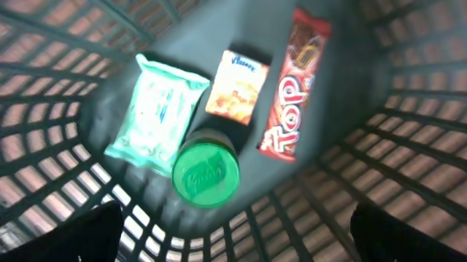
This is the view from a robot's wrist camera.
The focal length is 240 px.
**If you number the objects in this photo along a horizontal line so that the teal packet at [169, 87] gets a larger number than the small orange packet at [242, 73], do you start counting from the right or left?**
right

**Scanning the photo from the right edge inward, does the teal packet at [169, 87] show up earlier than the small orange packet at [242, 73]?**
no

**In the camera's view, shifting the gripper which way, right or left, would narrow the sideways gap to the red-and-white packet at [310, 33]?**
right

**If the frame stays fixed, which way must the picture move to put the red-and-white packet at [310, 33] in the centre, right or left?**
left

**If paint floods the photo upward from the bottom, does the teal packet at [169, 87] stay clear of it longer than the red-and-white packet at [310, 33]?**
no

